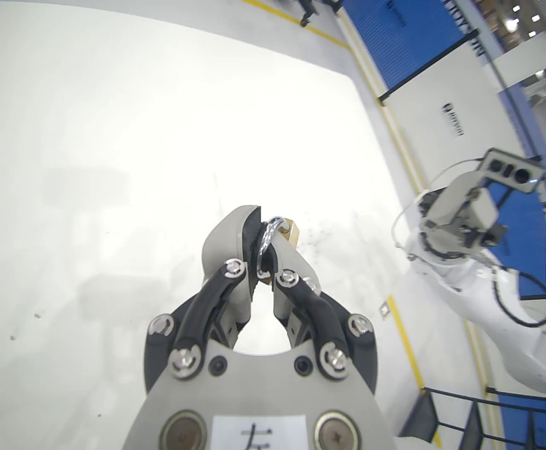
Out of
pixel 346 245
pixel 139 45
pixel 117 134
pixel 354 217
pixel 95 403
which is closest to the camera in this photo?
pixel 95 403

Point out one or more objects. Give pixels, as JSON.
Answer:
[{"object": "lock", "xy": [293, 233]}]

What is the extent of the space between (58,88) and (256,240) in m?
0.271

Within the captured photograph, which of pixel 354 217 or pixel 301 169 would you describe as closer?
pixel 301 169

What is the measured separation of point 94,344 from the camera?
17.1 cm

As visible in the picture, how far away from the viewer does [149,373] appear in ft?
0.201

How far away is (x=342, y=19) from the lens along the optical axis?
2463 millimetres

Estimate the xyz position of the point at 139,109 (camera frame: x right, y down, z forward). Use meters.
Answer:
(-0.151, -0.139, 0.236)

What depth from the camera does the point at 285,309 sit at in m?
0.092

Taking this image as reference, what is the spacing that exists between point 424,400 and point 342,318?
2.338 metres

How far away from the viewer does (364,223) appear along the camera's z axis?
46.0 centimetres

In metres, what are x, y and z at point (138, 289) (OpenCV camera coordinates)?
(-0.127, 0.065, 0.199)

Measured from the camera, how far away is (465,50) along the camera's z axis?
1.721 meters

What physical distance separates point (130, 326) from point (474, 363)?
3952 millimetres

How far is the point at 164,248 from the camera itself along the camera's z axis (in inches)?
8.67

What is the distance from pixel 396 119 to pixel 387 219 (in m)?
2.599

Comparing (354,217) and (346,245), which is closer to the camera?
(346,245)

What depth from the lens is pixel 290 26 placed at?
1.804 metres
